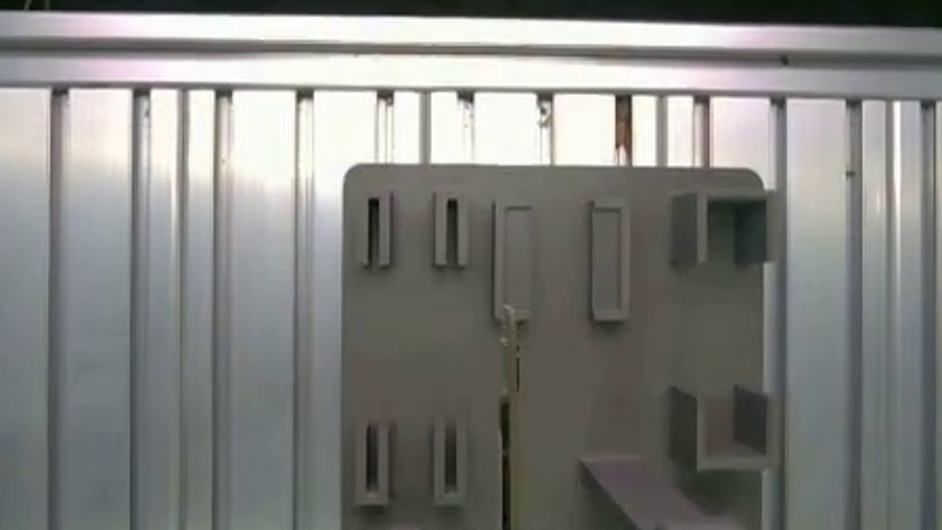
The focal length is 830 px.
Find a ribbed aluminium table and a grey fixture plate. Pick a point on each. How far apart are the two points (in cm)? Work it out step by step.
Ribbed aluminium table: pixel (111, 369), depth ~ 40.3 cm
Grey fixture plate: pixel (423, 350), depth ~ 40.3 cm
Gap across the image ~ 15.3 cm
Depth gap = 40.3 - 40.3 = 0.0 cm
Straight-line distance = sqrt(gap across the image**2 + depth gap**2) = sqrt(15.3**2 + 0.0**2) = 15.3 cm
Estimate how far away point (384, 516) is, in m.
0.401
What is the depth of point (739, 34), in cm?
41.9
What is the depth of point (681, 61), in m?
0.420
